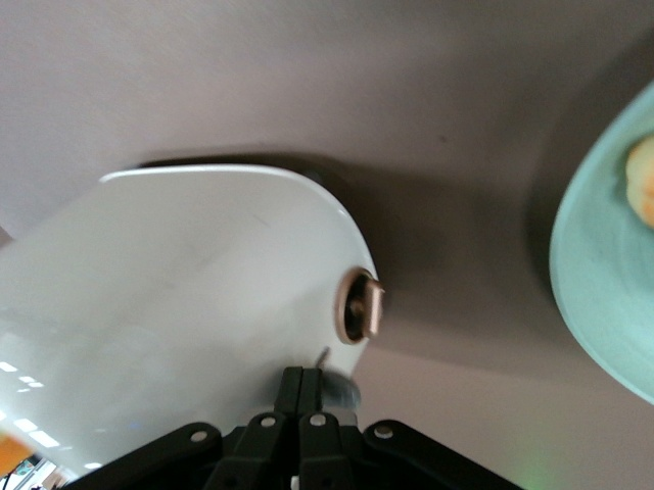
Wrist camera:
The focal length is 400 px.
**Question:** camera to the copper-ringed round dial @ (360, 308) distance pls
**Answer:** 19.7 centimeters

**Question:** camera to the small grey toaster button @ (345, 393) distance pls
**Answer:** 17.8 centimeters

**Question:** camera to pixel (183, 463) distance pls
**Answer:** 9.4 centimeters

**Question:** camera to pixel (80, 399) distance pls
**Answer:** 12.1 centimeters

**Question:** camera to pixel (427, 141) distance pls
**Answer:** 17.4 centimeters

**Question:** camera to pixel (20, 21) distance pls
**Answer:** 24.6 centimeters

